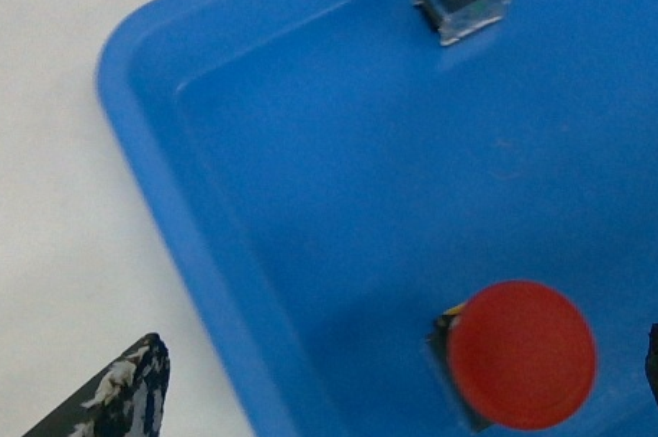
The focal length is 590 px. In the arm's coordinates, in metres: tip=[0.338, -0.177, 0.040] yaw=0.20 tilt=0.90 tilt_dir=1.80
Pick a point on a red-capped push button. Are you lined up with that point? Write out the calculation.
Red-capped push button: at (521, 355)
Going straight down, the gripper lands at: (404, 400)
Offset right in the image ≈ 0.029 m
Offset up in the image ≈ 0.005 m
Image right, in the arm's axes = (cos(yaw), sin(yaw)) = (cos(0.20), sin(0.20)) = (0.980, 0.199)
Image up, in the arm's axes = (-sin(yaw), cos(yaw)) = (-0.199, 0.980)
Move = offset right × image right + offset up × image up = 0.029 × (0.980, 0.199) + 0.005 × (-0.199, 0.980) = (0.027, 0.011) m
Target = tip + move = (0.338, -0.177) + (0.027, 0.011) = (0.365, -0.166) m
Distance to move = √(0.027² + 0.011²) = 0.029 m
Lined up (within 0.02 m)? 0.029 ≥ 0.02, so no
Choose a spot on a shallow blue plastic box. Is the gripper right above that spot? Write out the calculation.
Shallow blue plastic box: at (251, 279)
Going straight down, the gripper lands at: (404, 400)
Offset right in the image ≈ -0.057 m
Offset up in the image ≈ 0.046 m
Image right, in the arm's axes = (cos(yaw), sin(yaw)) = (cos(0.20), sin(0.20)) = (0.980, 0.199)
Image up, in the arm's axes = (-sin(yaw), cos(yaw)) = (-0.199, 0.980)
Move = offset right × image right + offset up × image up = -0.057 × (0.980, 0.199) + 0.046 × (-0.199, 0.980) = (-0.065, 0.034) m
Target = tip + move = (0.338, -0.177) + (-0.065, 0.034) = (0.273, -0.143) m
Distance to move = √((-0.065)² + 0.034²) = 0.073 m
Lined up (within 0.02 m)? 0.073 ≥ 0.02, so no
